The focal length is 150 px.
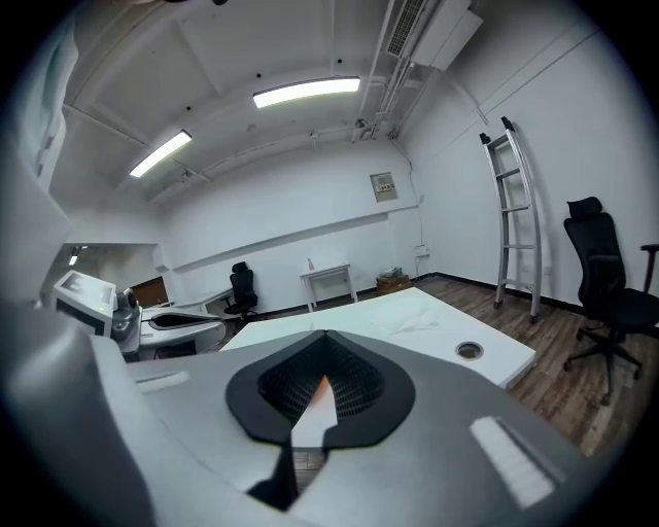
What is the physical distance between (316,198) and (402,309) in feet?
7.294

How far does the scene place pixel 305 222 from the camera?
2.385 m

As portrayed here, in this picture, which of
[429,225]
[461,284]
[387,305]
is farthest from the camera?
[429,225]

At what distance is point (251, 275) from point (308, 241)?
1101 millimetres

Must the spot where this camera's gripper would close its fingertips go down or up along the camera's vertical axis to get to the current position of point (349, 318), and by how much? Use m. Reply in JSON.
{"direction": "down", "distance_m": 0.167}

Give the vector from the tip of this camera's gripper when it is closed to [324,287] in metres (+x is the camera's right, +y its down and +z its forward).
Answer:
(-0.093, 0.437, 2.429)

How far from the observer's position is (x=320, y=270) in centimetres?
206.2

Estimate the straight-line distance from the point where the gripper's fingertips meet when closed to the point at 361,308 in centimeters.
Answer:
53.2

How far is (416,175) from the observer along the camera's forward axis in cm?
221.9

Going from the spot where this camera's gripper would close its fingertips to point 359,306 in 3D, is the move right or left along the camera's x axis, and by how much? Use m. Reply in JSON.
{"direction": "right", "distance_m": 0.127}

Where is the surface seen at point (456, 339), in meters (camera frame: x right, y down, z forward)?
(0.278, 0.180, 0.267)

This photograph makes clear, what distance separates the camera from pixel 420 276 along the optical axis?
8.057 ft

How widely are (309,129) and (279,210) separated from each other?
1359mm

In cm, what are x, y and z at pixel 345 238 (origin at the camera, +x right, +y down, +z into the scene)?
(23.2, -31.6, 247.2)

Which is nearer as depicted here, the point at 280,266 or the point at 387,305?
the point at 387,305

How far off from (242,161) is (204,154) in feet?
2.099

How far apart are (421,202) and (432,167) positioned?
0.618 m

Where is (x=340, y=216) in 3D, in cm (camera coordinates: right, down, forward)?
(14.7, -64.7, 238.8)

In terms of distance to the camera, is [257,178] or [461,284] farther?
[257,178]

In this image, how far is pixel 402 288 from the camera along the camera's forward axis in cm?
217.6

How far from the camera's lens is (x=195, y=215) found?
2303 millimetres

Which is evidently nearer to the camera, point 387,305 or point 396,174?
point 387,305

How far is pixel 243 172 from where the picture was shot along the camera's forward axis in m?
2.281

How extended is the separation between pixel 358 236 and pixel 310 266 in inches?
35.60

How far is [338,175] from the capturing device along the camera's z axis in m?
2.331

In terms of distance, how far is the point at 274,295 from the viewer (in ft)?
8.268

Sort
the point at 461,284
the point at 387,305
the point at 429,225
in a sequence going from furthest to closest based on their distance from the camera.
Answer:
the point at 429,225 → the point at 461,284 → the point at 387,305
